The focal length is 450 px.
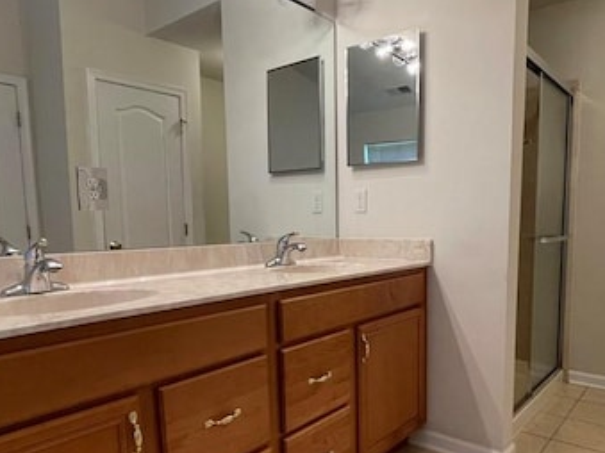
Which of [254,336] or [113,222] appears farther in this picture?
[113,222]

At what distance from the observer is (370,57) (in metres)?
2.05

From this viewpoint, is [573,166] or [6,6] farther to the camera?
[573,166]

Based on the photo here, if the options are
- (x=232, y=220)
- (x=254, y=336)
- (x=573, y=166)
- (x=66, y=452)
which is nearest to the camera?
(x=66, y=452)

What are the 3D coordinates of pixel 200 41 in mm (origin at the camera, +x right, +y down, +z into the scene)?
(-342, -662, 1808)

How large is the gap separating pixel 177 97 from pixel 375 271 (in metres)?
0.94

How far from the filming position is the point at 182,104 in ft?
5.82

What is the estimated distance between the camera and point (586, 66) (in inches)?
95.3

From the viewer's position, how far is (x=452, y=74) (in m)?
1.78

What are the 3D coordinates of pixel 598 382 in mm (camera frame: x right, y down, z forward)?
(1775, 932, 2359)

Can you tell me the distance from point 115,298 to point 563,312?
7.81ft

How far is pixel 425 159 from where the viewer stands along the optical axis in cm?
186

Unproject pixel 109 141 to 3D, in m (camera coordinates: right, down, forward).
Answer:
(-0.58, -0.25, 1.57)

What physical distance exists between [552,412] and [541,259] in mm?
815

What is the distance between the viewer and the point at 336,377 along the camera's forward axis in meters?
1.46

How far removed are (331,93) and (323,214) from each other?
57cm

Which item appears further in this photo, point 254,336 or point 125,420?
point 254,336

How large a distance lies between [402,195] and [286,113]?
635 millimetres

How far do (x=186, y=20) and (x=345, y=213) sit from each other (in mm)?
984

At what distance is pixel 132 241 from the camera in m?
1.59

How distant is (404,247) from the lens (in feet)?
6.29

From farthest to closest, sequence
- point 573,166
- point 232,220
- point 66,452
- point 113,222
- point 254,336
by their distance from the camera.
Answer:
point 573,166
point 232,220
point 113,222
point 254,336
point 66,452

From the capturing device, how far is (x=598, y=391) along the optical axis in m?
2.31
